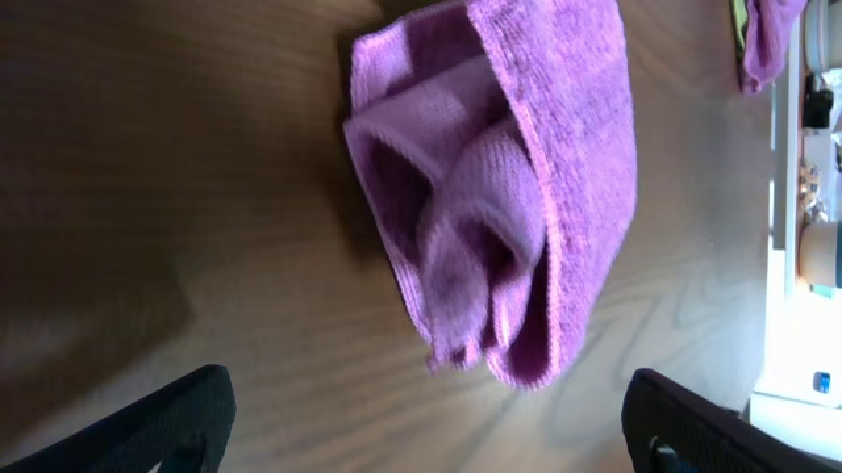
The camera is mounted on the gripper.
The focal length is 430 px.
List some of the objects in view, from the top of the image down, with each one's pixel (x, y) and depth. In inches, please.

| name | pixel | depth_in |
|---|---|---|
| purple cloth | [770, 22] | 21.3 |
| black plastic object | [817, 104] | 42.8 |
| purple cloth | [492, 145] | 4.5 |

